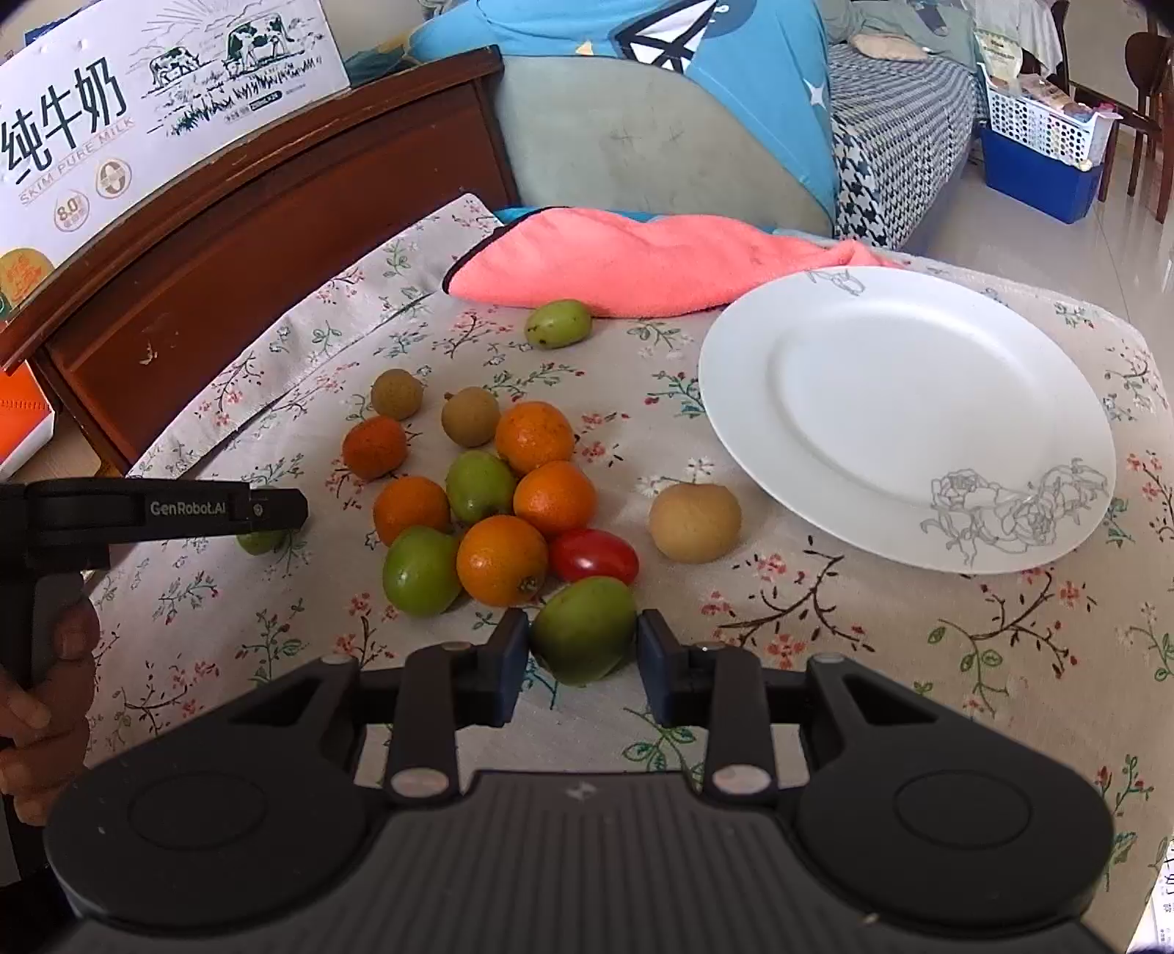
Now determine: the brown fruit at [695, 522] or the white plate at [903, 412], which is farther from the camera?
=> white plate
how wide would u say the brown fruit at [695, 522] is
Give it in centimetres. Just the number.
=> 3.1
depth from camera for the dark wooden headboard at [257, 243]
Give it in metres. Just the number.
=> 0.328
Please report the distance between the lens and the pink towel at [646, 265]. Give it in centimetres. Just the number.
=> 30.0
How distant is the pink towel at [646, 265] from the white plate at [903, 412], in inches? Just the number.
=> 6.7
